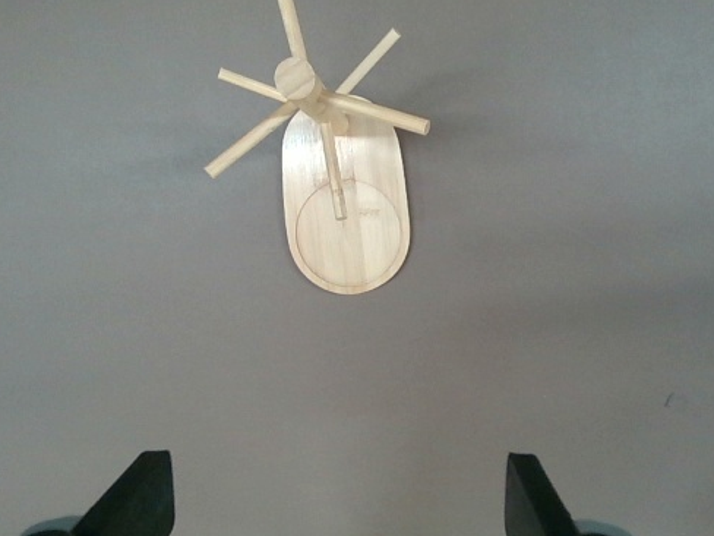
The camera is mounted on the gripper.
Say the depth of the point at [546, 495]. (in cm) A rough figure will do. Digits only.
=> 12
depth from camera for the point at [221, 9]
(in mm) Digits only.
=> 619
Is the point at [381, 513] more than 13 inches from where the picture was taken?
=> Yes.
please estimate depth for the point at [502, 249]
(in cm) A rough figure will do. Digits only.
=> 64
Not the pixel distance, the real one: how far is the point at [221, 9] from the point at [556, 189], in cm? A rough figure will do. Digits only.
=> 42
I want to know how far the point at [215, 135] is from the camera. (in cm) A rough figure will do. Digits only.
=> 64
